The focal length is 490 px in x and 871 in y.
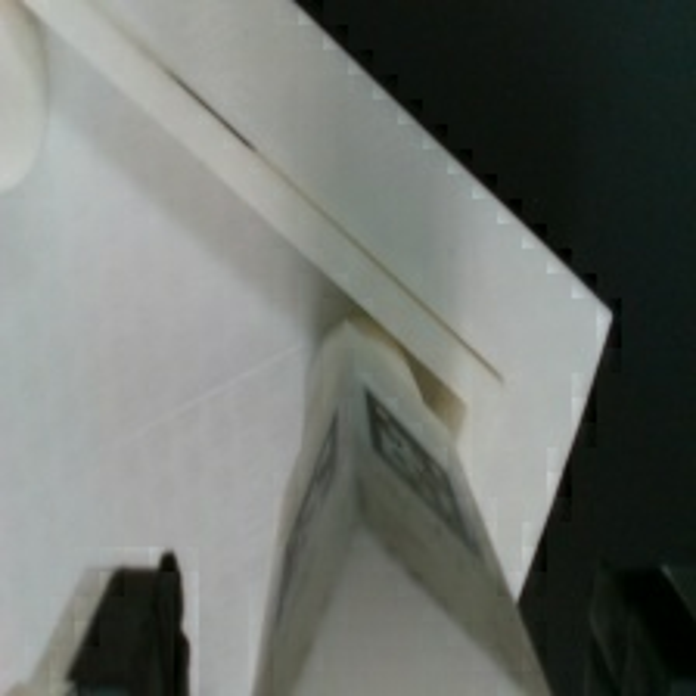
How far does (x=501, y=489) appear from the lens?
124 mm

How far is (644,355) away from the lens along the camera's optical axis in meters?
0.150

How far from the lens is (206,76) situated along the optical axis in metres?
0.109

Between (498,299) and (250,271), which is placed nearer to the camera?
(498,299)

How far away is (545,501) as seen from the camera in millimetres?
125

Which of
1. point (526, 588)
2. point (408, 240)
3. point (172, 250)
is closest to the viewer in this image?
point (408, 240)

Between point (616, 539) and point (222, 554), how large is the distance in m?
0.124

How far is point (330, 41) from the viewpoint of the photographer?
10.9cm

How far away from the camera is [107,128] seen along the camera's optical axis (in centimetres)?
13.2

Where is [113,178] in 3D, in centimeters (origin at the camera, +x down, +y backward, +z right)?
(-2.5, -13.4, -6.5)

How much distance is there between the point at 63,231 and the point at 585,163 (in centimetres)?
14.7

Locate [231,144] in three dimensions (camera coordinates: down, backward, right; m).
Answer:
(-0.025, -0.111, -0.028)

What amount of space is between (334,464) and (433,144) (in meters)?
0.057

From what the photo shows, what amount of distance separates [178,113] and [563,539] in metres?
0.132

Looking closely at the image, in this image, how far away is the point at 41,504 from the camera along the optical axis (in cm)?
14.4

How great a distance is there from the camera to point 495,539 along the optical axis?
0.412 feet

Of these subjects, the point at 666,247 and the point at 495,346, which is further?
the point at 666,247

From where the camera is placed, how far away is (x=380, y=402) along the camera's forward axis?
9.6cm

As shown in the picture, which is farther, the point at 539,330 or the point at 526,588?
the point at 526,588

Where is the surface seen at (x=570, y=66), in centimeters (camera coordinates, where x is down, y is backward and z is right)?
(-4.4, -14.0, 6.1)

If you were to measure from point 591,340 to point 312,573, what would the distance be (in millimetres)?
86

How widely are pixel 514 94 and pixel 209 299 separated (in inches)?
3.63

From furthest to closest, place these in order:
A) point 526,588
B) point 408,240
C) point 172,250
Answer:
point 526,588 → point 172,250 → point 408,240
